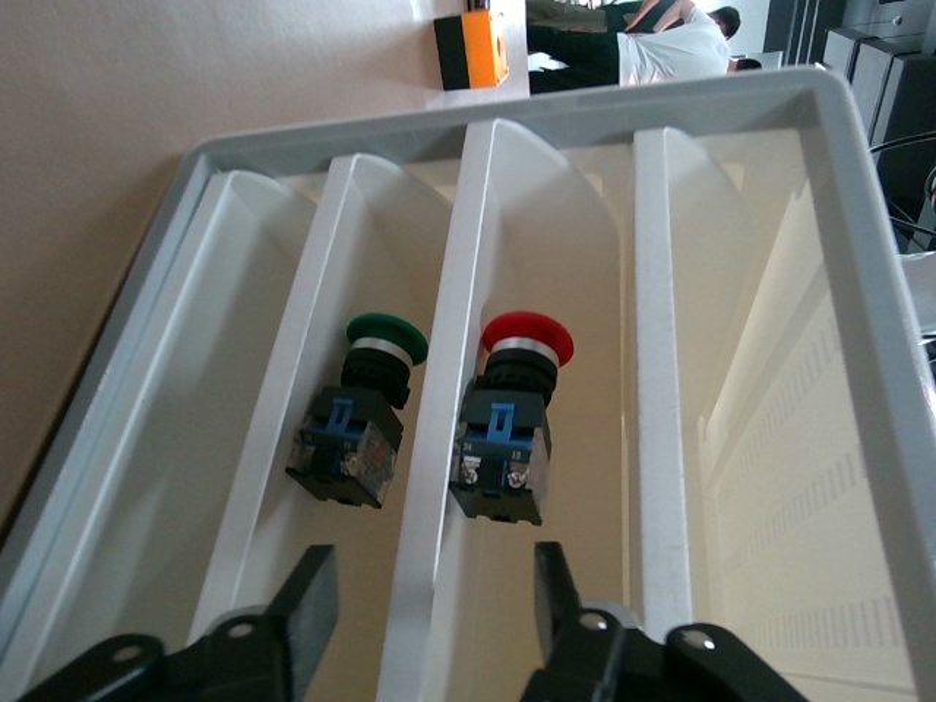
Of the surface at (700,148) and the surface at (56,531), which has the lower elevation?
the surface at (56,531)
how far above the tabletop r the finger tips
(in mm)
about 159 millimetres
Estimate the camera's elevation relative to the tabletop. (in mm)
about 209 millimetres
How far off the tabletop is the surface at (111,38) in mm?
about 0 millimetres
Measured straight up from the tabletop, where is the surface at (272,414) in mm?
about 88 millimetres
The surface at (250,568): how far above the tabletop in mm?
about 93 millimetres
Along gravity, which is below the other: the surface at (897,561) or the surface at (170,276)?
the surface at (170,276)
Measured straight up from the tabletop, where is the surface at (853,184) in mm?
about 284 millimetres
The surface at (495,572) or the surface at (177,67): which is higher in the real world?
the surface at (495,572)
